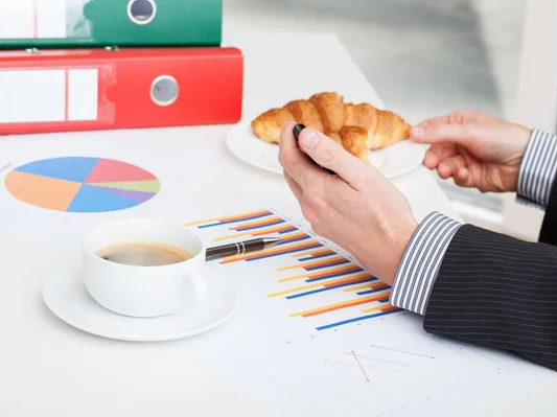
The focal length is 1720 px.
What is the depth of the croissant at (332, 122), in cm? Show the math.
Edges: (260, 114), (408, 138)
Real span parallel to the image plane ≈ 16.1 cm
Apparent span = √((408 - 260)² + (138 - 114)²) = 150 px
Depth = focal length · real span / apparent span = 1720 · 16.1 / 150 = 184.6 cm
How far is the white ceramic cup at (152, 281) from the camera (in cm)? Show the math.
Edges: (80, 265), (204, 265)
Real span parallel to the image plane ≈ 10.4 cm
Apparent span = 204 - 80 = 124 px
Depth = focal length · real span / apparent span = 1720 · 10.4 / 124 = 144.3 cm
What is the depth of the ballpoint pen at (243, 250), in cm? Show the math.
Edges: (205, 255), (280, 240)
Real span parallel to the image plane ≈ 7.1 cm
Apparent span = √((280 - 205)² + (255 - 240)²) = 76 px
Depth = focal length · real span / apparent span = 1720 · 7.1 / 76 = 160.7 cm
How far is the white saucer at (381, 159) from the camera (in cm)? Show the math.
Edges: (225, 140), (421, 164)
Real span parallel to the image plane ≈ 20.9 cm
Apparent span = √((421 - 225)² + (164 - 140)²) = 197 px
Depth = focal length · real span / apparent span = 1720 · 20.9 / 197 = 182.5 cm
